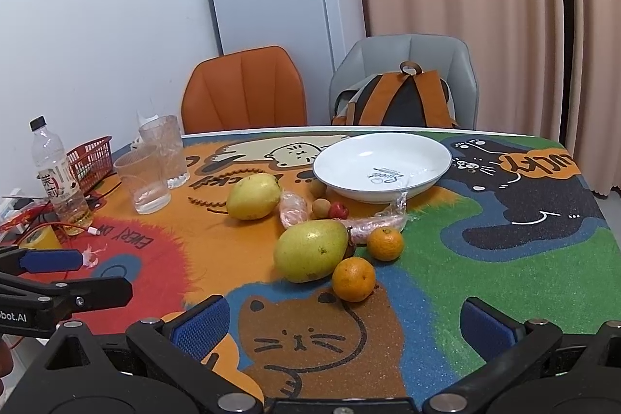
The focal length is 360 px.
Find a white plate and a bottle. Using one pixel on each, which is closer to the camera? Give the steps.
White plate: at (371, 167), depth ~ 57.8 cm
Bottle: at (49, 156), depth ~ 46.0 cm
Depths: 46.0 < 57.8
Closer: bottle
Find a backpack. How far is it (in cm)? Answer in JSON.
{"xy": [390, 99], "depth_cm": 97.5}
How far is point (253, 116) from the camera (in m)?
1.337
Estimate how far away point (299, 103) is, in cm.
127.0
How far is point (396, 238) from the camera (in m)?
0.382
